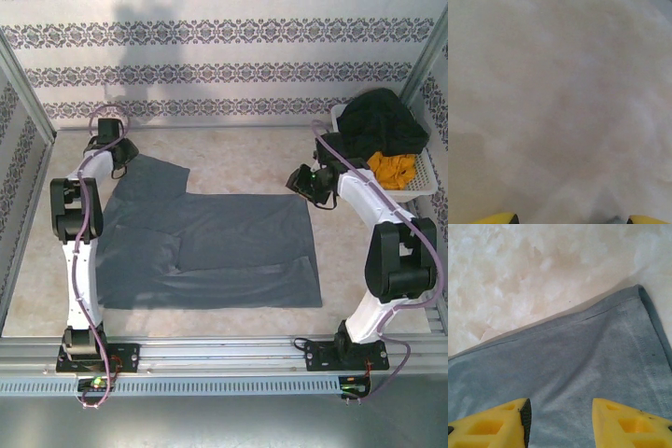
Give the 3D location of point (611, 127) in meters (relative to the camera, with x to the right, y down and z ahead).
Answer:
(0.021, 0.006, 0.117)

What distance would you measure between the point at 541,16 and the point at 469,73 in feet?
0.122

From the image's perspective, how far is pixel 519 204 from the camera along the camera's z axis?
0.320 feet

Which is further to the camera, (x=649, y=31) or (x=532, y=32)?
(x=649, y=31)

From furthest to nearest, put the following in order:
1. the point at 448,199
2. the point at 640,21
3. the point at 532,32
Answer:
the point at 640,21 > the point at 532,32 > the point at 448,199

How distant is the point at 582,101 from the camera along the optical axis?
0.114 metres

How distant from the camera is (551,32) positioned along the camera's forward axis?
114mm

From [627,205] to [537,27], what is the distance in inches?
3.15

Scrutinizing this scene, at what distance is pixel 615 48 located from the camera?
124 mm

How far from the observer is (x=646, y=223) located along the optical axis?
0.081 metres

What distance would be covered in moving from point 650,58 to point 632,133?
0.038 m

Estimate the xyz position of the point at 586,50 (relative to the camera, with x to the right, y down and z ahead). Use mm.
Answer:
(11, -25, 119)

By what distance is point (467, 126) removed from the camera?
0.096 m

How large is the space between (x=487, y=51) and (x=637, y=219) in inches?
2.98

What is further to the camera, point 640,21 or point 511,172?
point 640,21

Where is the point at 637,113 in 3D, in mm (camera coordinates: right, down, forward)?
(34, 1, 123)

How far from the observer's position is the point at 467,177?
0.093 meters

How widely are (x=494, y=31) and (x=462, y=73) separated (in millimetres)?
20

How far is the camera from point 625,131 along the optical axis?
4.69 inches

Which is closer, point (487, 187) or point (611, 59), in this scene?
point (487, 187)

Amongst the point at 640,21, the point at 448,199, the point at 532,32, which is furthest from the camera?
the point at 640,21

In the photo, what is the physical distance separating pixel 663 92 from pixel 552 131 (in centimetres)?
5.9

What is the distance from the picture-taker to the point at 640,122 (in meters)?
0.123
